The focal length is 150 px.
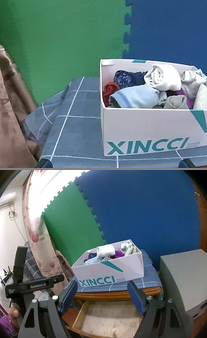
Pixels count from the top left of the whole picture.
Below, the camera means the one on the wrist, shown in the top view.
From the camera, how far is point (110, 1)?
499 millimetres

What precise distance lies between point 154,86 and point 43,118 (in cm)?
46.0

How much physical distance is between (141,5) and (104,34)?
7.17 inches

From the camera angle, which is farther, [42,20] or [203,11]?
[42,20]

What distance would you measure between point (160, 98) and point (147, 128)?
0.314 feet

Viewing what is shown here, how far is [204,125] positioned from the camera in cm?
23.2

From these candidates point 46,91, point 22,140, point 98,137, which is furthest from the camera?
point 46,91

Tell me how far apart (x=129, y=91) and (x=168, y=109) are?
3.66 inches

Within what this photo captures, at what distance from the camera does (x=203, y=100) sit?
0.29 m

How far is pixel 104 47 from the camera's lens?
59.2 centimetres

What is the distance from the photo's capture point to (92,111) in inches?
15.38

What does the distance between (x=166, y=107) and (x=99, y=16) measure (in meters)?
0.43

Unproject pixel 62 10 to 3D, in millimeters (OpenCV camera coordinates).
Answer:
(-167, -304, 541)

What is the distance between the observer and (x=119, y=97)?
278mm

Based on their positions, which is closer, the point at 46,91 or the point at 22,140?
the point at 22,140

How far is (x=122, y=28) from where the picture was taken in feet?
1.79

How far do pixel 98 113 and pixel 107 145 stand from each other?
13.8 cm

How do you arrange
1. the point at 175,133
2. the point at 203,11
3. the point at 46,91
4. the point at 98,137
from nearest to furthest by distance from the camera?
1. the point at 175,133
2. the point at 98,137
3. the point at 203,11
4. the point at 46,91

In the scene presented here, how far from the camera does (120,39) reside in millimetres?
567

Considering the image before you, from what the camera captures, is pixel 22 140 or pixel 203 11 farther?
pixel 22 140

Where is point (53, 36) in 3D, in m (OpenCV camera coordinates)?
(-0.214, -0.211, 0.600)

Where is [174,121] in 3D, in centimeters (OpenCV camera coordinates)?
(11.6, 5.7, 22.2)

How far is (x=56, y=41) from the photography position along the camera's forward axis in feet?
1.99
